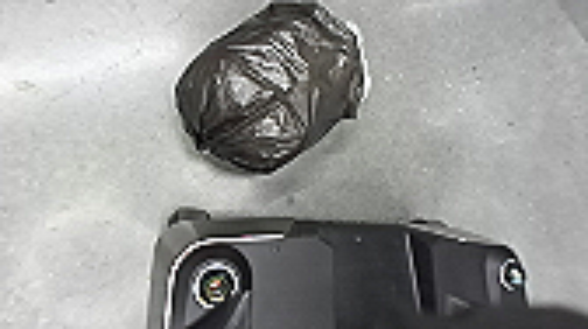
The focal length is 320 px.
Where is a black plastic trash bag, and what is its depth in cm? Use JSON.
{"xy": [271, 92], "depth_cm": 52.7}
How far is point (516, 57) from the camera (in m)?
1.15
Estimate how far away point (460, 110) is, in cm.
102.5
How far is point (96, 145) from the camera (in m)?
0.64
